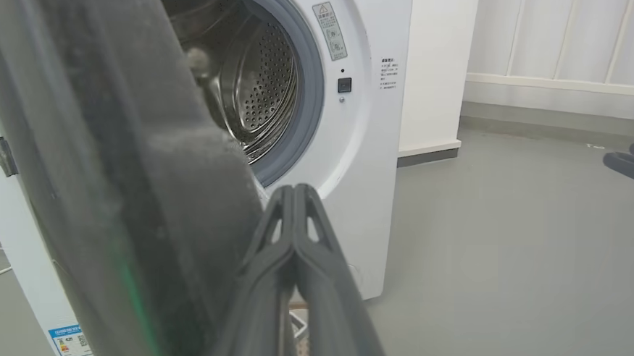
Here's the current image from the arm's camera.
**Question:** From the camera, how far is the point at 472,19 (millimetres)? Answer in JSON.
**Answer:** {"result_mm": 1207}

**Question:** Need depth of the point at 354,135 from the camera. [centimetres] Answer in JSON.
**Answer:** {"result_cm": 57.9}

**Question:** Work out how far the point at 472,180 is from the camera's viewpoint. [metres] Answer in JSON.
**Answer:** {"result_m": 1.271}

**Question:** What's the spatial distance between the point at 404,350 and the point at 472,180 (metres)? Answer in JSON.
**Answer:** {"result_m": 0.775}

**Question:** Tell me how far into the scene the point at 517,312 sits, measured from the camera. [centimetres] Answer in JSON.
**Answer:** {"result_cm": 75.1}

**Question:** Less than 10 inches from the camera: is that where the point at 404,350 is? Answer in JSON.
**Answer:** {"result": false}

